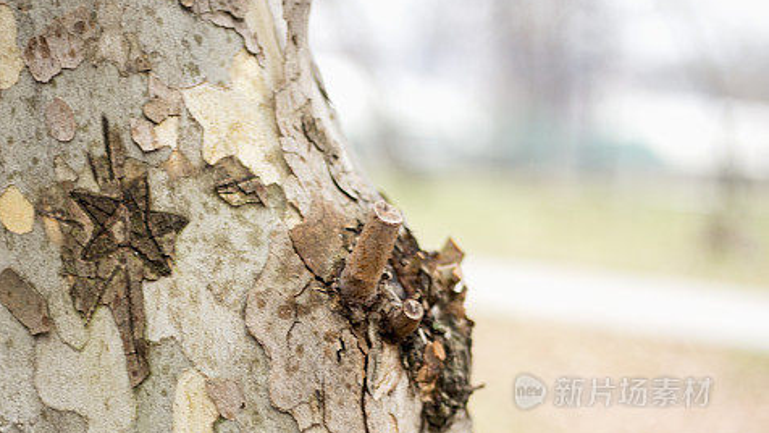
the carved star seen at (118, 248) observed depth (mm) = 667
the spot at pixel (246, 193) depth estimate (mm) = 675
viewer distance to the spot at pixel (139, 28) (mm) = 671
